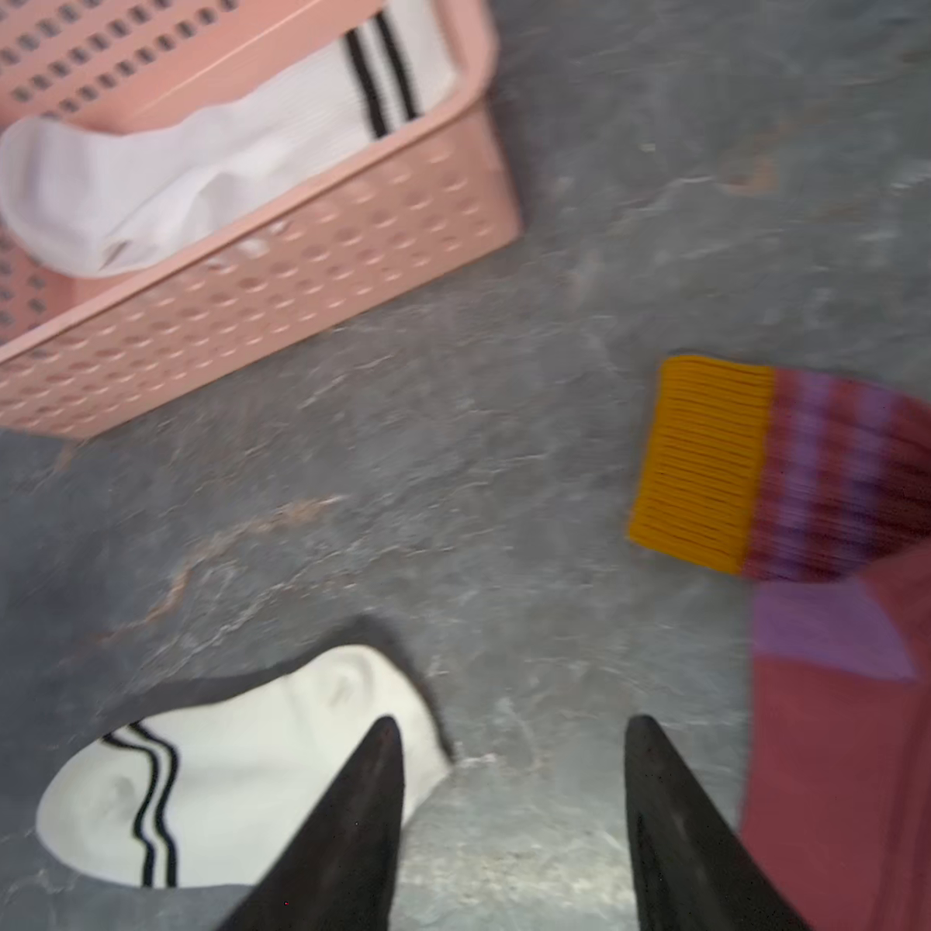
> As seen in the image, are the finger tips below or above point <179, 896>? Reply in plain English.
The finger tips appear above point <179, 896> in the image.
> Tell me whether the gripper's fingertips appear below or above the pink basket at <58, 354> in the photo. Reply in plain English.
In the photo, the gripper's fingertips are below the pink basket at <58, 354>.
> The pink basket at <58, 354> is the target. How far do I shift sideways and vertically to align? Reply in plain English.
Move the gripper 187 mm left and 26 mm up.
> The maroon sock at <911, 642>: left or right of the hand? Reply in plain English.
Right, judging by the image.
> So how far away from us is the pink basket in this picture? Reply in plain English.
Approximately 214 mm.
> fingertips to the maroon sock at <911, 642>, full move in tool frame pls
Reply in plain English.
In the end effector's frame, the offset from the fingertips to the maroon sock at <911, 642> is 119 mm right, 29 mm down and 54 mm forward.
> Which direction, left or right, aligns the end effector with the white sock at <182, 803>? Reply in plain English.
That's left.
